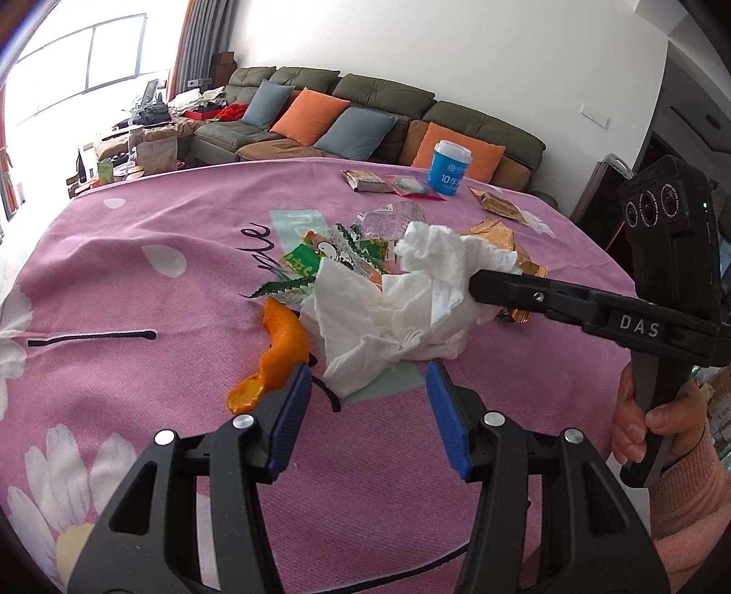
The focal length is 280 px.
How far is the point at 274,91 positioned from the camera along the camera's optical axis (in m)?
1.59

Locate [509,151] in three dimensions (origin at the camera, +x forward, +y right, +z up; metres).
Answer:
(1.175, 0.711, 0.726)

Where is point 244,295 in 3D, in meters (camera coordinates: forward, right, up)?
(0.163, -0.078, -0.001)

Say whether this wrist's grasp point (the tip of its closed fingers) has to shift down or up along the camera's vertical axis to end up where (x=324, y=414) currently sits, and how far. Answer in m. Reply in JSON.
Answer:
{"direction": "down", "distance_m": 0.023}

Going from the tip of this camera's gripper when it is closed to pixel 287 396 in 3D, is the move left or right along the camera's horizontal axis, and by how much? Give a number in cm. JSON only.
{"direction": "left", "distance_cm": 2.8}

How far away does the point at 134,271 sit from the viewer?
147 millimetres

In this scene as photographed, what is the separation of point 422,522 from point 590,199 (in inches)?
64.79

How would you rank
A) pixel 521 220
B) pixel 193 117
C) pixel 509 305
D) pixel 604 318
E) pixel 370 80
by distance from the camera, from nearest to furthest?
1. pixel 604 318
2. pixel 509 305
3. pixel 521 220
4. pixel 370 80
5. pixel 193 117

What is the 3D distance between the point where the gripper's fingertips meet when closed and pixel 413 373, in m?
0.04

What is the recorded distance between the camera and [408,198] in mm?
337

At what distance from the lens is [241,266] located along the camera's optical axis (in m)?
0.18

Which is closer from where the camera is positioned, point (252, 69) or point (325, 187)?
point (325, 187)

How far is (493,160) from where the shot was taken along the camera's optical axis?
111.4 centimetres

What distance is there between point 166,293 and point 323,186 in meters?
0.21

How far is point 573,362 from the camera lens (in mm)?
192

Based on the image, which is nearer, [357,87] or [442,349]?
[442,349]

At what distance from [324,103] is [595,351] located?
5.979 feet

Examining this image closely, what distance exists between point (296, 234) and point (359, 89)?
1.78 metres

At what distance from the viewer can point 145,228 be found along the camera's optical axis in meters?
0.17

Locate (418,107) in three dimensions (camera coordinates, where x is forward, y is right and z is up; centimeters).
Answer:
(136.9, 28.4, 109.3)

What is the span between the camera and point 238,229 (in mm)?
213

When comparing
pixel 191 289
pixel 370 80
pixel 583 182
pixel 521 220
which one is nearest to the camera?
pixel 191 289

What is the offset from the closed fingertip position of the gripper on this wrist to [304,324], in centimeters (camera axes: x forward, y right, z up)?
(1.6, -3.4, 1.9)

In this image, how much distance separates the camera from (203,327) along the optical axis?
0.14 metres

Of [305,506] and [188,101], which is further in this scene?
[188,101]

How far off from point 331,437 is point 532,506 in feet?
0.39

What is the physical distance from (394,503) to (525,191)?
152.8 cm
